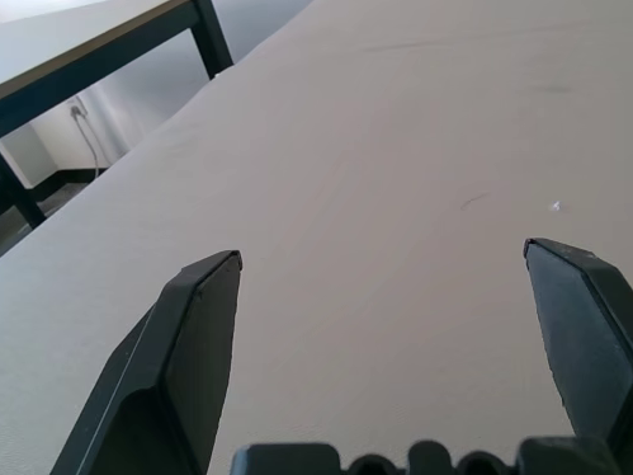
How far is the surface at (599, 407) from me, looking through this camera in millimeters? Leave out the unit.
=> 80
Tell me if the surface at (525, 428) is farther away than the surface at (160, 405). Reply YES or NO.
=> YES
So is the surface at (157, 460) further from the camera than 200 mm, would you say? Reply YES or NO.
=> NO
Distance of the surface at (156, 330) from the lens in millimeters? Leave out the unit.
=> 88
